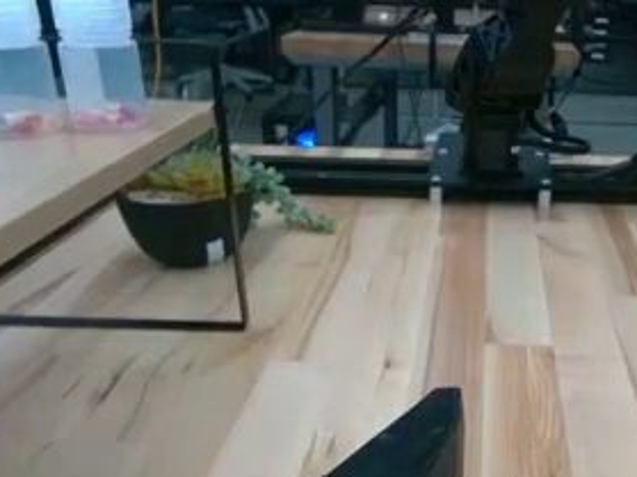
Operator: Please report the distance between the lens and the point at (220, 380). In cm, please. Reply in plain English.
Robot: The depth is 45.4 centimeters.
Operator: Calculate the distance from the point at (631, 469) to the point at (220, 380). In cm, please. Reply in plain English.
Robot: It's about 24.1 centimeters.
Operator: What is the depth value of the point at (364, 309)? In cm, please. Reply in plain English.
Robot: Somewhere near 52.9 centimeters.
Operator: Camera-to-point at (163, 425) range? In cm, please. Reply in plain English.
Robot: Roughly 41.6 centimeters.
